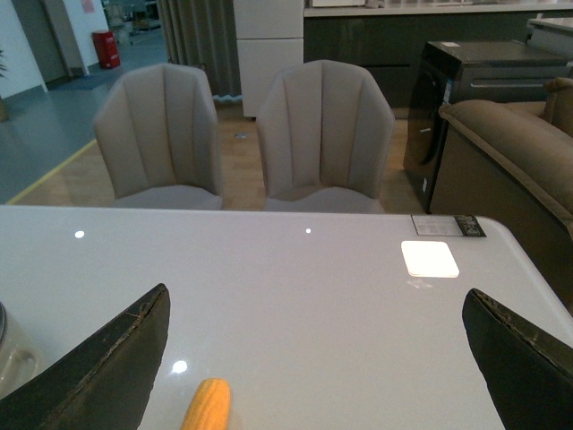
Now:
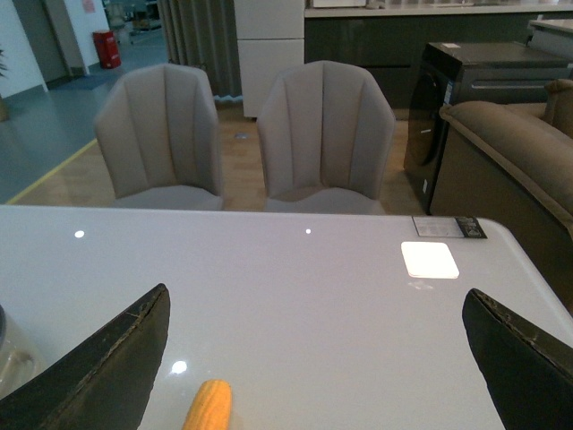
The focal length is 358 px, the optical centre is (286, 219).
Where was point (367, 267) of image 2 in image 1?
[366, 266]
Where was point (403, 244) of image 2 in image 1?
[403, 243]
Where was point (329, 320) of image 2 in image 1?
[329, 319]
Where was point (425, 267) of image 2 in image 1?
[425, 266]
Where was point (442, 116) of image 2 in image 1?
[442, 114]
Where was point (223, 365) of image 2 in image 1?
[222, 364]
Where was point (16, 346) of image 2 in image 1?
[17, 344]
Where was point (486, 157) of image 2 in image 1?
[486, 155]
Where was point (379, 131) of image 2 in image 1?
[378, 130]
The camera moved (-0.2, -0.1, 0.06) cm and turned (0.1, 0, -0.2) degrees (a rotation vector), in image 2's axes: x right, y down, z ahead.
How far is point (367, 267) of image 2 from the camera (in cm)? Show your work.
Same point in image 1: (366, 266)
Lens distortion: small
Without the rotation = (366, 266) rotated by (-0.1, 0, 0.2) degrees = (366, 267)
Parallax in x = 366 − 367 = -1 px, too small to triangulate
Estimated depth ≈ 65.0 cm
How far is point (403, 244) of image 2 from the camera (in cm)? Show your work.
Same point in image 1: (403, 243)
Lens distortion: small
Without the rotation = (403, 243) rotated by (-0.1, 0, 0.2) degrees = (403, 244)
Parallax in x = 403 − 403 = 0 px, too small to triangulate
Estimated depth ≈ 70.5 cm
